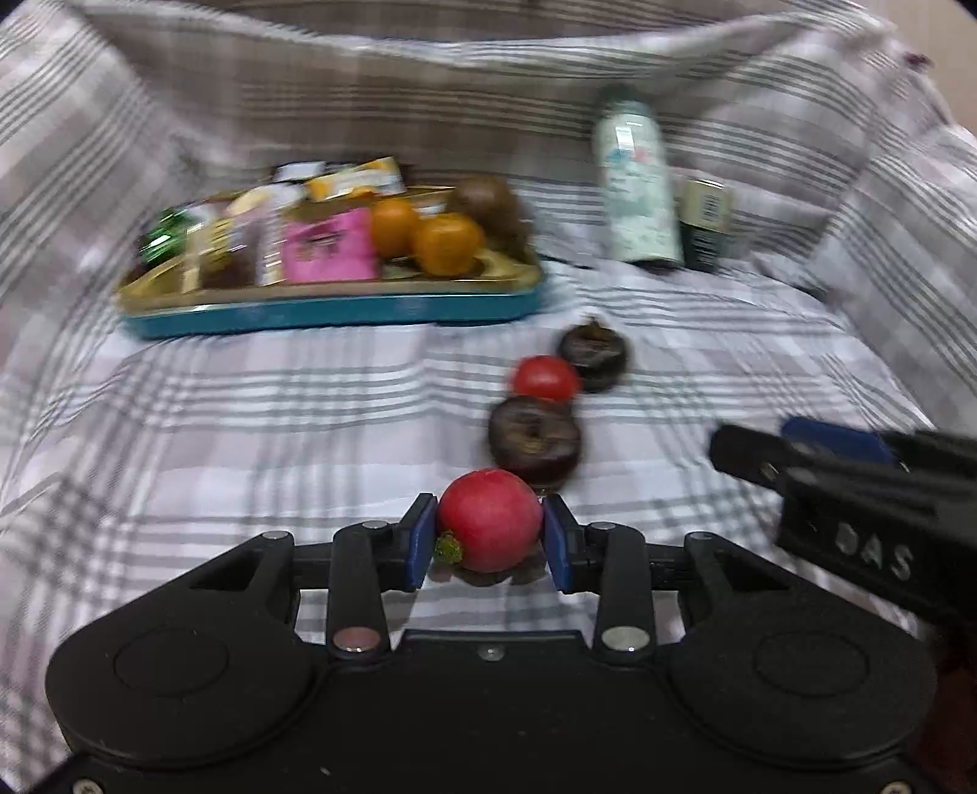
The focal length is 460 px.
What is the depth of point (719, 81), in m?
0.35
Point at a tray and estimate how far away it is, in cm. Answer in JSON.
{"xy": [329, 306], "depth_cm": 25.3}
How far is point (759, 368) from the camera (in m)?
0.29
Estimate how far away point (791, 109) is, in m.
0.33
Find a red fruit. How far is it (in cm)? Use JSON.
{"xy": [491, 518], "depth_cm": 13.6}
